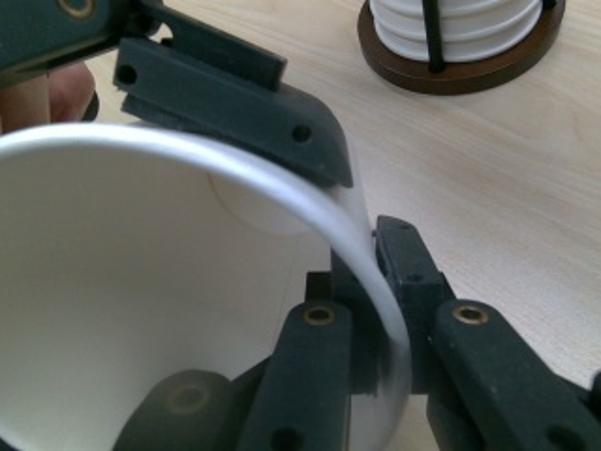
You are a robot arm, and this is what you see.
Depth estimate for the spot at pixel [331, 102], please. Answer in centimeters. Leave out the unit.
Answer:
22.6
Pick the nearer of the spot at pixel [399, 51] and the spot at pixel [325, 36].
Answer:
spot at pixel [399, 51]
Which is the closer of the two, the spot at pixel [0, 363] or the spot at pixel [406, 109]?
Answer:
spot at pixel [0, 363]
What is the depth value of the spot at pixel [485, 31]? Answer in centimeters. Leave out the unit.
Answer:
17.9
Can you tell how far the spot at pixel [318, 46] is from the camera? Answer in centimeters. Leave out the unit.
Answer:
25.1
